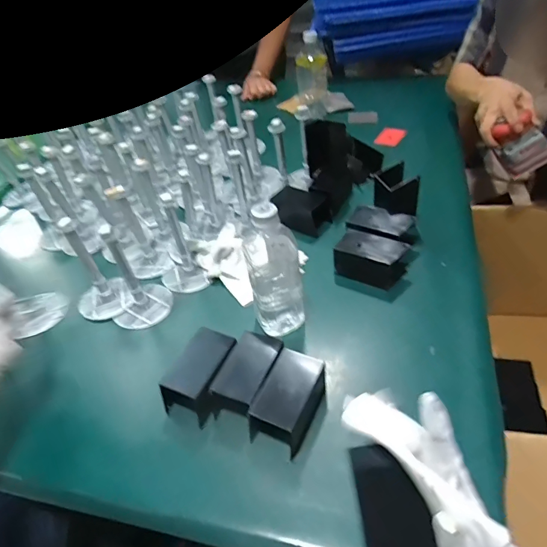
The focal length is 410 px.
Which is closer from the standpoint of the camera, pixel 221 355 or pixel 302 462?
pixel 302 462

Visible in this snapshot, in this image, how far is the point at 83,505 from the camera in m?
0.454

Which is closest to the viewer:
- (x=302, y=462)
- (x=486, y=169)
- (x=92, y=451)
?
(x=302, y=462)

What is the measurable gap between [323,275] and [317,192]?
17.2 cm

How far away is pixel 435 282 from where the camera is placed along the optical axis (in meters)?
0.625

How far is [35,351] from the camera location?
591 millimetres

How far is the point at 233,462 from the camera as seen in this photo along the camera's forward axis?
46.3 cm

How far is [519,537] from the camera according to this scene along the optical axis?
0.765m

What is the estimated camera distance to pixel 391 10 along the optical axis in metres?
1.163

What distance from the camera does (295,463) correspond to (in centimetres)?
44.6

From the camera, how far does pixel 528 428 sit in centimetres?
77.7

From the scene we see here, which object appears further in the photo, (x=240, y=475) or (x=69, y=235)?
(x=69, y=235)

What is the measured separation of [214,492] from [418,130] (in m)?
0.933

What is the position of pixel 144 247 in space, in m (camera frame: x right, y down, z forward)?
(-0.225, -0.045, 0.717)

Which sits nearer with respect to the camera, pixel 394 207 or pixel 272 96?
pixel 394 207

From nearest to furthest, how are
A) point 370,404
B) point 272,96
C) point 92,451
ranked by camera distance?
point 370,404
point 92,451
point 272,96

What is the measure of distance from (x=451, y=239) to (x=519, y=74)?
1.742ft

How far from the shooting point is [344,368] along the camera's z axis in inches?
21.54

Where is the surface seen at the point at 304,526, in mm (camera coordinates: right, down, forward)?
(32, 259, 409)

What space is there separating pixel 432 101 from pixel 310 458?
43.79 inches

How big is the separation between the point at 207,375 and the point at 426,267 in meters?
0.388

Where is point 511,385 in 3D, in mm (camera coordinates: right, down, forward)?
(488, 229, 811)

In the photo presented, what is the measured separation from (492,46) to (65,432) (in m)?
1.070
